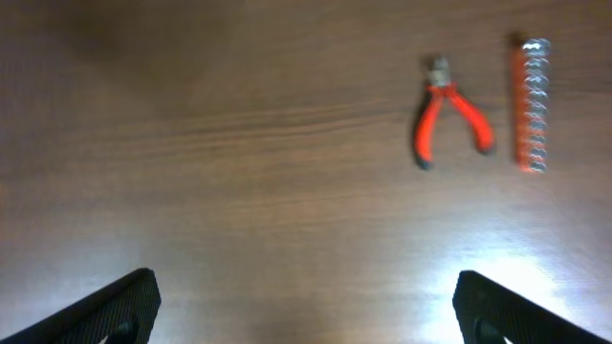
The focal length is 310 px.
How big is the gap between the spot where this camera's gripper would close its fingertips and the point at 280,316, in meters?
0.296

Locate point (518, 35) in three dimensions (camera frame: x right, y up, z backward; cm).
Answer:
(20.9, 13.1, -29.8)

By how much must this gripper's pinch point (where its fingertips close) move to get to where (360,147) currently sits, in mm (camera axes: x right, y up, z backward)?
(61, 59, -232)

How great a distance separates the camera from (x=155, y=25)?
33.6 centimetres

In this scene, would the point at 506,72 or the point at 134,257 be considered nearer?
the point at 506,72

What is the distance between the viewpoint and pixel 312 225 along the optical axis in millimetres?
341

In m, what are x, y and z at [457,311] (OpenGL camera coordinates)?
(0.047, -0.043, -0.093)

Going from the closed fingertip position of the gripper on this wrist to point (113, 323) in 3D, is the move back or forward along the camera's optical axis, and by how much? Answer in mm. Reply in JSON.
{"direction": "back", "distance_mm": 21}

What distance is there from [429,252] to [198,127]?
0.938 ft

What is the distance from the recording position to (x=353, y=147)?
0.327 m

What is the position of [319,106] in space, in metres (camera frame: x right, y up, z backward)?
(0.017, 0.068, -0.326)

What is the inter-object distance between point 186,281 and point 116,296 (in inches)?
12.65

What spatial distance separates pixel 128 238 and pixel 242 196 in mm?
151

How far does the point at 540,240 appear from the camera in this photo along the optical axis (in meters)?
0.317

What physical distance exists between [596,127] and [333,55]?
26.6 cm

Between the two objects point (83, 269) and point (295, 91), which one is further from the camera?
point (83, 269)

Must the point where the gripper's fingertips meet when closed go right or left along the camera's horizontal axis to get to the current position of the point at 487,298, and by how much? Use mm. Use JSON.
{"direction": "right", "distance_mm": 47}

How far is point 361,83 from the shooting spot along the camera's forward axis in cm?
31.9

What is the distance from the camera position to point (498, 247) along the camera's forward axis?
0.322 meters

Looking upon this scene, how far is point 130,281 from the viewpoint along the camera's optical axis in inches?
3.21

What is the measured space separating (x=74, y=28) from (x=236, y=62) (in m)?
0.194

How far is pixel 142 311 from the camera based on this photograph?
3.40 inches

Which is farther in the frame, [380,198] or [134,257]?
[134,257]

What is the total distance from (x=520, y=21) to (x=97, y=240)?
1.702ft

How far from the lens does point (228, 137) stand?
0.341m
